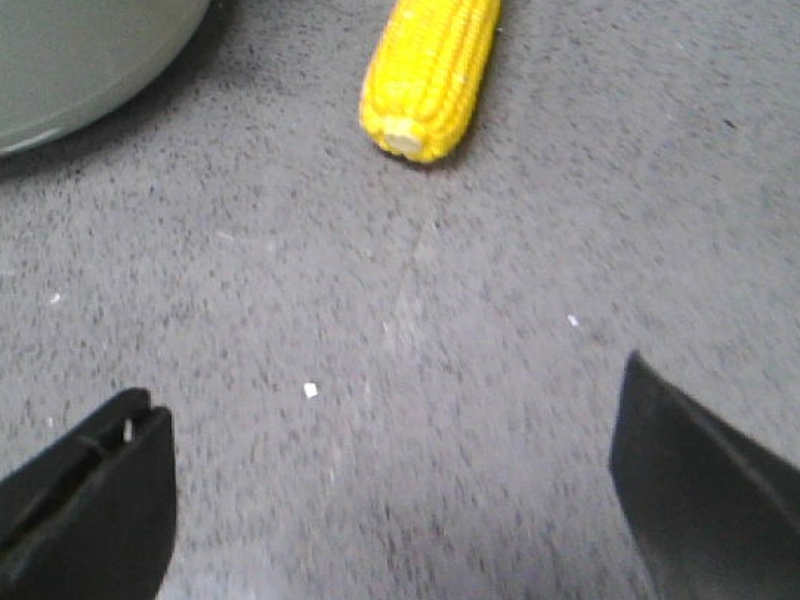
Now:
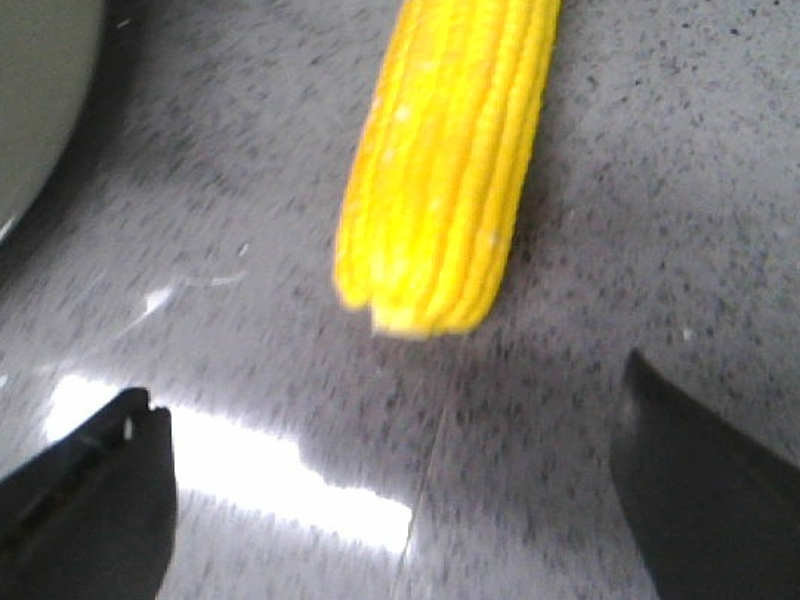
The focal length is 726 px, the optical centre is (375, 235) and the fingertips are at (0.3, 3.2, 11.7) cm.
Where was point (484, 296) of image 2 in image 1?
[457, 117]
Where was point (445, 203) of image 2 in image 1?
[433, 53]
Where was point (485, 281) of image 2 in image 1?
[458, 106]
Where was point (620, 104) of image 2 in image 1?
[544, 59]
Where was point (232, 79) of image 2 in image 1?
[292, 35]
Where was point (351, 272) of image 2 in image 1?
[373, 95]
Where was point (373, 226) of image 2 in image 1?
[388, 65]
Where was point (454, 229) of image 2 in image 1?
[439, 68]
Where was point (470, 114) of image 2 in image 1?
[449, 13]
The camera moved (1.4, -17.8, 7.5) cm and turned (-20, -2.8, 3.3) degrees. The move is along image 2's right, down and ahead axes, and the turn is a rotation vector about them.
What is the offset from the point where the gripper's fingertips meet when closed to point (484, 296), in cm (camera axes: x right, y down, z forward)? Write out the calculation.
In image 1: (457, 117)
Lens distortion: small
With the camera's turn undone = (457, 117) rotated by (20, 2.8, -3.3) degrees = (491, -180)
Shift in y = -180 - 296 = -476 px
Pixels from centre = -180 - 235 = -415 px
Depth = (focal length · move down - pixels from centre · move ahead) / shift = (726 · (-17.8) - (-415) · 7.5) / (-476) = (-12922.8 - (-3112.5)) / (-476) = -9810.3 / (-476) = 20.6 cm
Right of the camera = (x - centre x) · depth / focal length = (484 - 375) · 20.6 / 726 = 3.1 cm
Down from the camera = (y - centre y) · depth / focal length = (296 - 235) · 20.6 / 726 = 1.7 cm
From the fingertips = (right, down, depth) - fingertips = (3.1, 1.7, 20.6) - (0.3, 3.2, 11.7) = (2.8, -1.5, 8.9) cm
Is that point where the fingertips would close? no
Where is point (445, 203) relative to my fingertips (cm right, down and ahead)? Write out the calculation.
In image 1: (433, 53)
Lens distortion: small
With the camera's turn undone = (433, 53) rotated by (20, 2.8, -3.3) degrees = (462, -263)
Shift in y = -263 - 203 = -466 px
Pixels from centre = -263 - 235 = -498 px
Depth = (focal length · move down - pixels from centre · move ahead) / shift = (726 · (-17.8) - (-498) · 7.5) / (-466) = (-12922.8 - (-3735)) / (-466) = -9187.8 / (-466) = 19.7 cm
Right of the camera = (x - centre x) · depth / focal length = (445 - 375) · 19.7 / 726 = 1.9 cm
Down from the camera = (y - centre y) · depth / focal length = (203 - 235) · 19.7 / 726 = -0.9 cm
From the fingertips = (right, down, depth) - fingertips = (1.9, -0.9, 19.7) - (0.3, 3.2, 11.7) = (1.6, -4.1, 8.0) cm
Is that point where the fingertips would close? no
